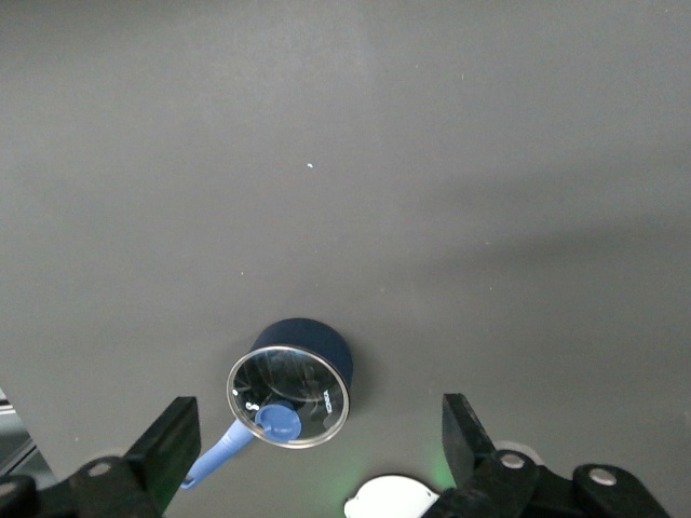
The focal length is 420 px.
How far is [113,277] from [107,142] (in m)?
0.202

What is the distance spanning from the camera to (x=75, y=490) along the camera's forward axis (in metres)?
0.131

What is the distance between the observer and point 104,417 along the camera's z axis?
745mm

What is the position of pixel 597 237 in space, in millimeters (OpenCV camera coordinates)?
(311, -32, 520)

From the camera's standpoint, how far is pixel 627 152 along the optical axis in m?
0.479

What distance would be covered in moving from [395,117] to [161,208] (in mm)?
342

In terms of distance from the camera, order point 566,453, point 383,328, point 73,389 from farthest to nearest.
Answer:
point 73,389, point 566,453, point 383,328

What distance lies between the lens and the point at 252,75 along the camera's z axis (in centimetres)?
49.9

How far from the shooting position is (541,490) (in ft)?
0.462

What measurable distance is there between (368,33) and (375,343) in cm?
40.5

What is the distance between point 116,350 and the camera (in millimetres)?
684

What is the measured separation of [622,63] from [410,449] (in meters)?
0.604

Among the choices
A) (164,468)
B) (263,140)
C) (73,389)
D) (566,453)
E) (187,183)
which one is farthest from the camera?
(73,389)

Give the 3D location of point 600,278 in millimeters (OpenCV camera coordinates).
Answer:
(326, 20, 538)

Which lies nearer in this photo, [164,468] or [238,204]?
[164,468]

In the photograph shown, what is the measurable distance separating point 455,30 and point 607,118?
0.198m

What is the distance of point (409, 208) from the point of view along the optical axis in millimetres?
536

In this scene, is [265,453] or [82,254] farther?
[265,453]

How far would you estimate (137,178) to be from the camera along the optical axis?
567 mm

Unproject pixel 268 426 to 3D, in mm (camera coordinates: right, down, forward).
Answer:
(-107, 216, 551)

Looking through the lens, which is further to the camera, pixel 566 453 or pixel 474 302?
pixel 566 453

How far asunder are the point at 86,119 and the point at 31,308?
0.338 meters

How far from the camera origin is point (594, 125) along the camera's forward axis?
0.473m
